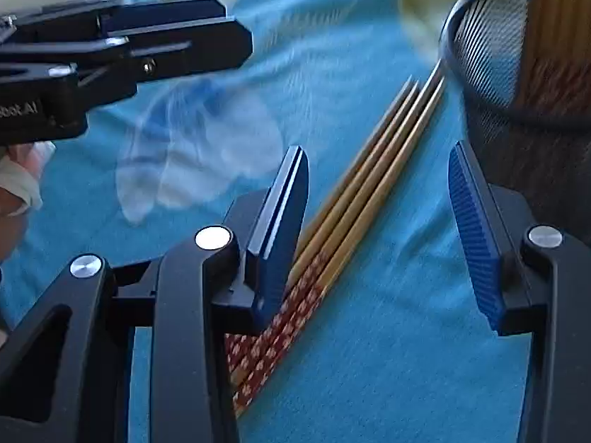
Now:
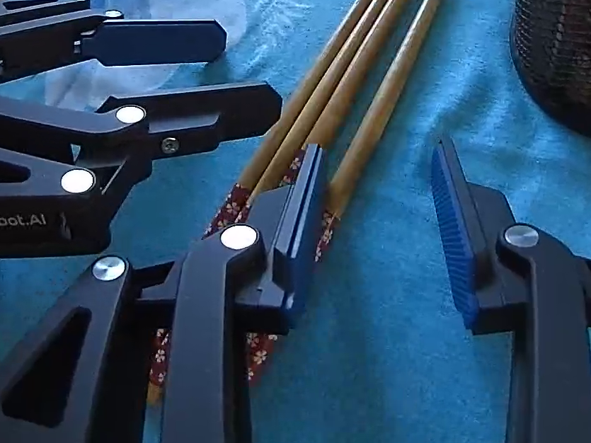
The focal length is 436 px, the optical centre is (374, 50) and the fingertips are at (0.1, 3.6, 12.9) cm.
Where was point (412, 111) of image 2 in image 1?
[396, 230]
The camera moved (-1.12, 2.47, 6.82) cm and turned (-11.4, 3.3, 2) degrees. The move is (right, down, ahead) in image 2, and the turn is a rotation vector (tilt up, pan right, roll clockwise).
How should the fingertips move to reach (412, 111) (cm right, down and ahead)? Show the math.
Same point in image 1: (396, 230)
Lens distortion: small
Without the rotation = (396, 230) rotated by (11.4, -3.3, -2) degrees = (375, 134)
Disparity in x = 375 − 412 = -37 px
Pixels from centre = 375 − 374 = 1 px
Depth = (focal length × move right − pixels from centre × move ahead) / disparity = (436 × (-1.12) − 1 × 6.82) / (-37) = (-488.32 − 6.82) / (-37) = -495.14 / (-37) = 13.4 cm
Right of the camera = (x − centre x) × depth / focal length = (412 − 374) × 13.4 / 436 = 1.2 cm
Down from the camera = (y − centre y) × depth / focal length = (111 − 50) × 13.4 / 436 = 1.9 cm
From the fingertips = (right, down, depth) − fingertips = (1.2, 1.9, 13.4) − (0.1, 3.6, 12.9) = (1.1, -1.7, 0.5) cm
Would closing now pinch that exact spot? maybe
